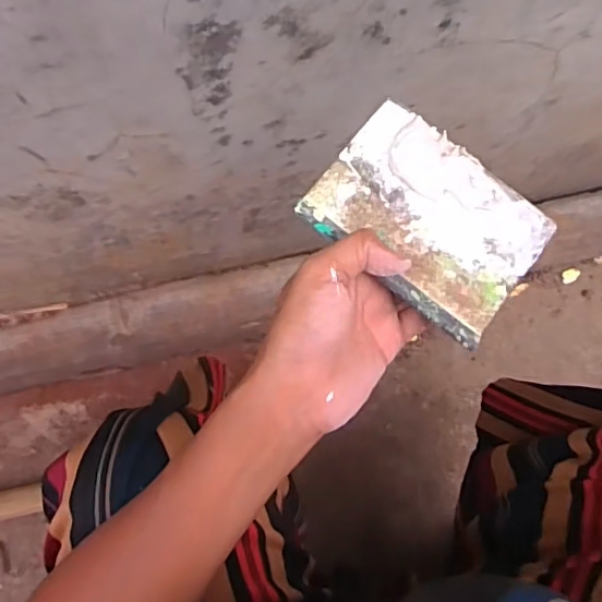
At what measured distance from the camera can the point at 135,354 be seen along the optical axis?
69.8 centimetres

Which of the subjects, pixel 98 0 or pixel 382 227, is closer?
pixel 98 0

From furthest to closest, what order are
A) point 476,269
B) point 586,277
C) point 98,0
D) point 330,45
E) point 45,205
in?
point 586,277 > point 45,205 > point 330,45 > point 476,269 > point 98,0

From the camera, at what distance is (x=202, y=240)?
2.024 feet

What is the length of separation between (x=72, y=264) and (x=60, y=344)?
0.105m

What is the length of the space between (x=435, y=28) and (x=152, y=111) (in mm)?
180

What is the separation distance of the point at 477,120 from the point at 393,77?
0.413 feet

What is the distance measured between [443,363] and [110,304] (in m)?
0.400

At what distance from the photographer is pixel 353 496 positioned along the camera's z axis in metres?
0.719

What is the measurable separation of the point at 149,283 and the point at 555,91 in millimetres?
449

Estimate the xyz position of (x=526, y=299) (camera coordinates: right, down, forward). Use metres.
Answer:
(0.293, -0.002, 0.811)

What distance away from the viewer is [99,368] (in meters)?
0.690

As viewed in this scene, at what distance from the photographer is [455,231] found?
334 mm

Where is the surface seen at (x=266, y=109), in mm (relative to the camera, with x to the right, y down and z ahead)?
(-23, -128, 418)

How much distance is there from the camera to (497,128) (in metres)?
0.531

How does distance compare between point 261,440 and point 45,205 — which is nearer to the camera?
point 261,440

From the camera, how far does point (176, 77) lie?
36.0cm

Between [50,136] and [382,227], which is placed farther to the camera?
[50,136]

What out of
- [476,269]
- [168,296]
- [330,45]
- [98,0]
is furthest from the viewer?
[168,296]

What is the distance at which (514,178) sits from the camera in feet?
2.156

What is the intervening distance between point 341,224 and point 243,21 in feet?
0.391

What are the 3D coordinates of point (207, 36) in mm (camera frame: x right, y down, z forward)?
(-50, -141, 332)

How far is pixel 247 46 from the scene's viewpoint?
34.9cm
